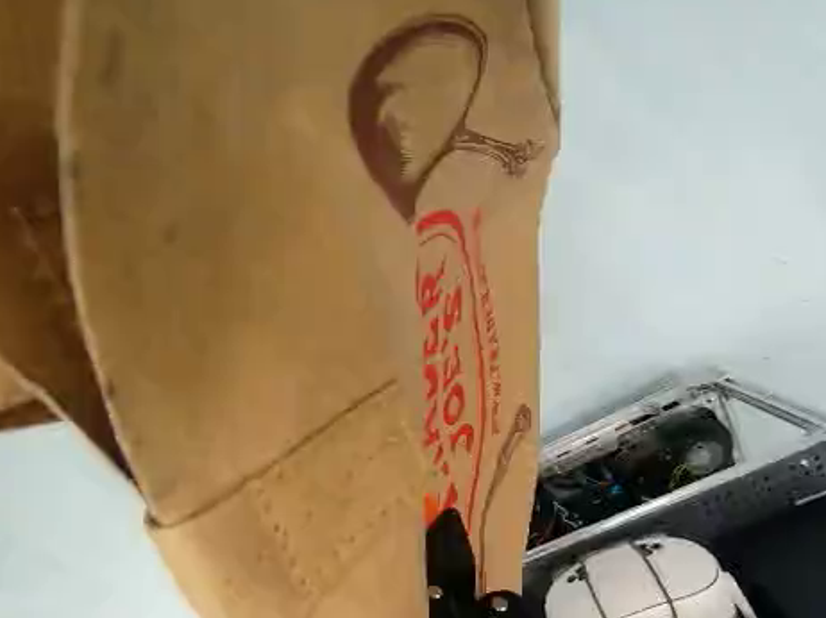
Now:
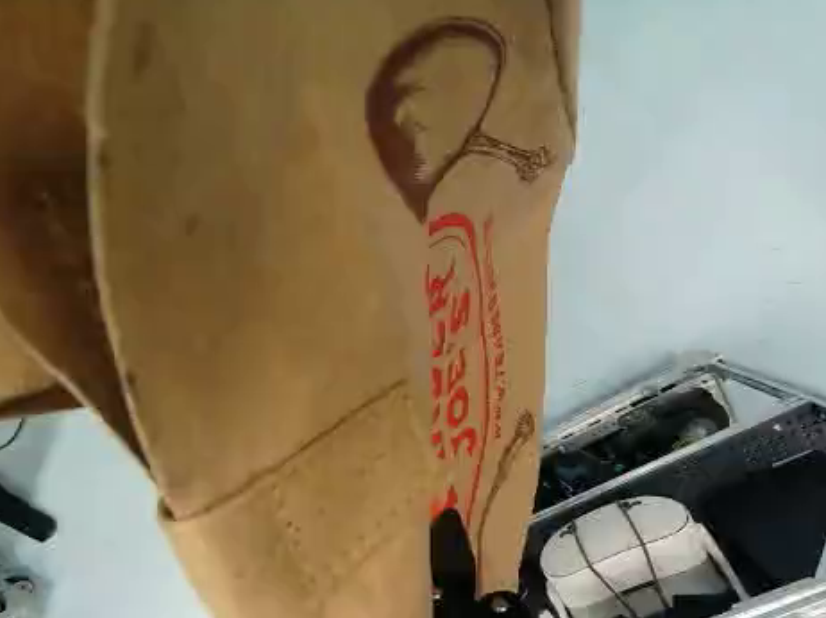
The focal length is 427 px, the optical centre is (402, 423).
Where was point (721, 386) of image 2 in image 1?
[725, 407]
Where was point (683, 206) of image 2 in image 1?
[692, 212]
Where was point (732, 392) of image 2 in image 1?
[738, 414]
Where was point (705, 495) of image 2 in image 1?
[725, 535]
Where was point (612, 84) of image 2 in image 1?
[624, 74]
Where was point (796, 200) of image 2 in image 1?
[807, 212]
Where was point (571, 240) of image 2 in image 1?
[572, 242]
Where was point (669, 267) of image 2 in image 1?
[674, 276]
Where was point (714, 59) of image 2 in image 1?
[732, 55]
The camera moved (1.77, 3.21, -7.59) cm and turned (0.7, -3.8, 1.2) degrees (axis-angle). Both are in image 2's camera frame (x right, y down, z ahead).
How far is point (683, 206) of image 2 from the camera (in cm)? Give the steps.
In image 1: (692, 212)
Lens distortion: small
Without the rotation = (692, 212) rotated by (-0.7, 3.8, -1.2) degrees = (729, 202)
Shift in x = 729 - 683 = 46 px
Pixels from centre = 729 - 402 = 327 px
Depth = (focal length * move right - pixels from centre * move ahead) / shift = (427 * 1.77 - 327 * (-7.59)) / 46 = (755.79 - (-2481.93)) / 46 = 3237.72 / 46 = 70.4 cm
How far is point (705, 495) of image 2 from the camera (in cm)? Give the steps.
In image 1: (725, 535)
Lens distortion: small
Without the rotation = (725, 535) rotated by (-0.7, 3.8, -1.2) degrees = (776, 539)
Shift in x = 776 - 705 = 71 px
Pixels from centre = 776 - 402 = 374 px
Depth = (focal length * move right - pixels from centre * move ahead) / shift = (427 * 1.77 - 374 * (-7.59)) / 71 = (755.79 - (-2838.66)) / 71 = 3594.45 / 71 = 50.6 cm
